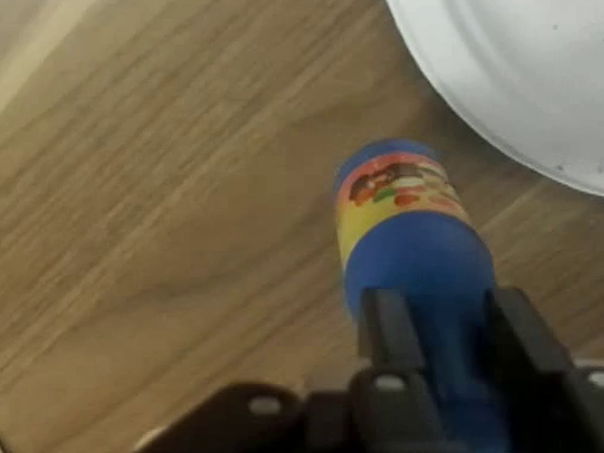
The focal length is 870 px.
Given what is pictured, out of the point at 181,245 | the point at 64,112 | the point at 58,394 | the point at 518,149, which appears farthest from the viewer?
the point at 58,394

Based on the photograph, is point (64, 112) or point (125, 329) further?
point (125, 329)

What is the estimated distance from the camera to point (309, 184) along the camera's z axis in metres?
0.313

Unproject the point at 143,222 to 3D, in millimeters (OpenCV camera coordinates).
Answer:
(-59, -1, 324)

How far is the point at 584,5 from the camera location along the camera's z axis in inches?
10.88

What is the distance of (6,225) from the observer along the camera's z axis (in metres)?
0.328

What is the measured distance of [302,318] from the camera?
340mm

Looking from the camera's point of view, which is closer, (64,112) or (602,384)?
(602,384)

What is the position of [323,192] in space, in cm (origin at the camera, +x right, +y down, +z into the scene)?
(0.8, -1.2, 31.4)

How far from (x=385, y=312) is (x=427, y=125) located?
0.156m

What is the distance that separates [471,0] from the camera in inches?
10.51

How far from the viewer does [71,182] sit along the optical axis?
31.8 cm

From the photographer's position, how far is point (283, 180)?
1.026 ft

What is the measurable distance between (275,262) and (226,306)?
0.028 m

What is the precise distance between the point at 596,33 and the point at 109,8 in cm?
15.8

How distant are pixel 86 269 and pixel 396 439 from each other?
0.802ft

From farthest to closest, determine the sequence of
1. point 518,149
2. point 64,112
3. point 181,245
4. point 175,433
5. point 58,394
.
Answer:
point 58,394, point 181,245, point 64,112, point 518,149, point 175,433

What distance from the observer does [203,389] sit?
358 millimetres

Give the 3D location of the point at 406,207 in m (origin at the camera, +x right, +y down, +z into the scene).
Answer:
(0.023, -0.004, 0.193)

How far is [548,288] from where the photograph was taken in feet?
1.076

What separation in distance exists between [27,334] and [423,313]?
22.9cm

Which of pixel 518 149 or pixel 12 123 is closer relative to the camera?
pixel 518 149

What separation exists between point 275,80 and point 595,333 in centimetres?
15.7
